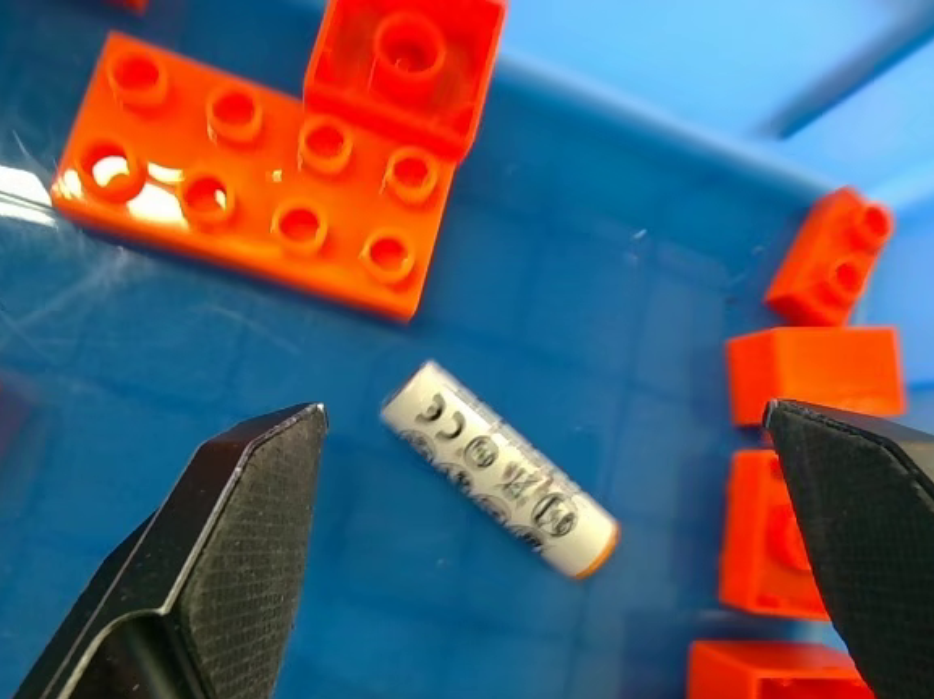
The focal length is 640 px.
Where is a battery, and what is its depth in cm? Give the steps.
Location: (497, 470)
Edge pixels: (404, 387), (604, 561)
Size in pixels = √((604 − 404)² + (561 − 387)²) = 265 px
True size ≈ 5.1 cm
Depth = focal length × true size ÷ size in pixels = 640 × 5.1 ÷ 265 = 12.3 cm
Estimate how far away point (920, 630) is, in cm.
6.9
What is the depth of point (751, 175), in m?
0.146
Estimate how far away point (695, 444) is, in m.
0.137
